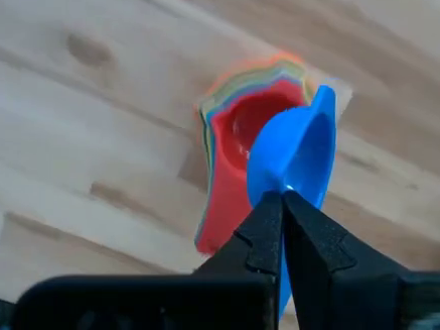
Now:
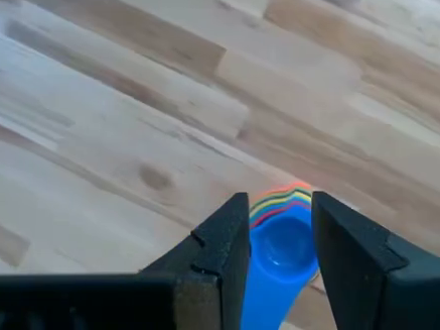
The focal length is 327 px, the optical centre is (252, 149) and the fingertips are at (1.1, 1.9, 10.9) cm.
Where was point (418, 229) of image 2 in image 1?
[411, 110]
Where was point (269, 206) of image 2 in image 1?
[246, 86]
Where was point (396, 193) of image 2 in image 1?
[393, 66]
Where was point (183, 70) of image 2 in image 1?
out of view
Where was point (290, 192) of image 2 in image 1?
[271, 67]
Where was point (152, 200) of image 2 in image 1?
[90, 81]
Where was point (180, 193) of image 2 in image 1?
[125, 70]
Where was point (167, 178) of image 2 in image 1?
[105, 50]
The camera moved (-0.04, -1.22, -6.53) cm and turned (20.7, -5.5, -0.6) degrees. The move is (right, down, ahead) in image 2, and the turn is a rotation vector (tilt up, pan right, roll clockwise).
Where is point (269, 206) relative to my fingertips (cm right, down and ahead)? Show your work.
In image 1: (246, 86)
Lens distortion: small
With the camera's turn undone = (246, 86) rotated by (-20.7, 5.5, 0.6) degrees = (278, 206)
Disparity in x = 278 − 269 = 9 px, too small to triangulate
Depth ≈ 26.6 cm
Right of the camera = (x − centre x) × depth ÷ focal length = (269 − 252) × 26.6 ÷ 327 = 1.4 cm
Down from the camera = (y − centre y) × depth ÷ focal length = (206 − 149) × 26.6 ÷ 327 = 4.6 cm
From the fingertips = (right, down, depth) − fingertips = (1.4, 4.6, 26.6) − (1.1, 1.9, 10.9) = (0.3, 2.7, 15.7) cm
Is that point where the fingertips would close? no
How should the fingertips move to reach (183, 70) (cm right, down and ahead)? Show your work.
In image 1: out of view, so can't triangulate
Depth ≈ 34.1 cm
Right of the camera = (x − centre x) × depth ÷ focal length = (183 − 252) × 34.1 ÷ 327 = -7.2 cm
Down from the camera = (y − centre y) × depth ÷ focal length = (70 − 149) × 34.1 ÷ 327 = -8.2 cm
From the fingertips = (right, down, depth) − fingertips = (-7.2, -8.2, 34.1) − (1.1, 1.9, 10.9) = (-8.3, -10.1, 23.2) cm
Is that point where the fingertips would close? no
